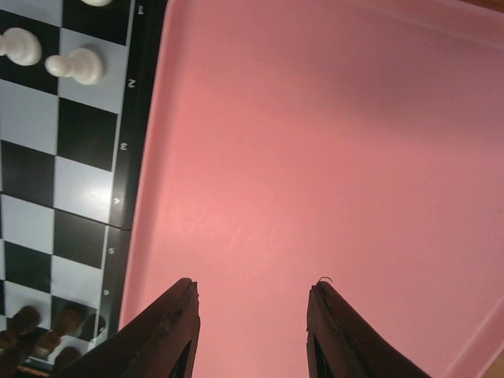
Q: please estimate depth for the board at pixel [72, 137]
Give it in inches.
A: It's roughly 6.2 inches from the lens.
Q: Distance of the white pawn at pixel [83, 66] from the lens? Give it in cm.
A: Looks like 14.0 centimeters.
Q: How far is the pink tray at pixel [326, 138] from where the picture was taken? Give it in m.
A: That's 0.157 meters.
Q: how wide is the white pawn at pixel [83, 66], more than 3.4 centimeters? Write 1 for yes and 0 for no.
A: 0
